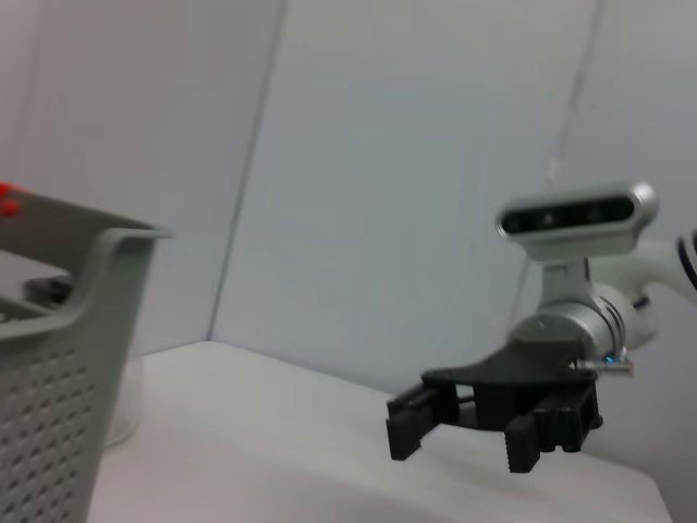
what depth is the surface at <309, 221> at
I need it in millimetres.
Roughly 894 mm from the viewpoint.
Measure how far the surface at <380, 478> and the surface at <203, 505> are from each other. I need it in millimetres.
177 mm or so.
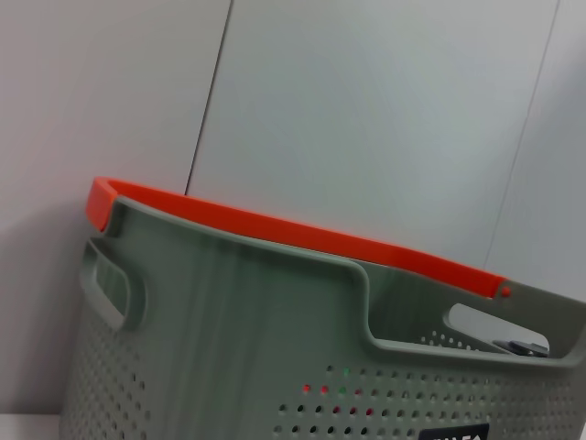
what depth is the surface at <551, 303> at
I need it in millimetres.
Roughly 477 mm from the viewpoint.
Measure how far the surface at <89, 355> and the surface at <551, 303> are from each other. I need it in millimetres.
371 mm or so.
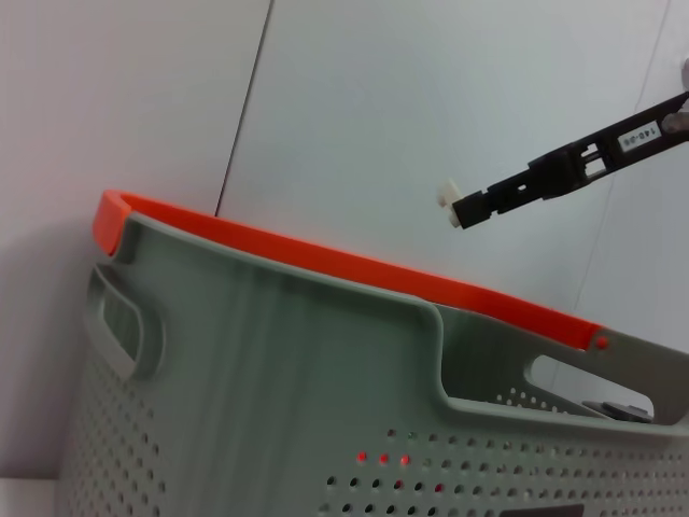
what depth is the surface at <137, 280> at
I need it in millimetres.
Roughly 301 mm from the viewpoint.
Measure how far the surface at <137, 280> and the surface at <314, 218> are from each other. I need it in millimetres.
233 mm or so.
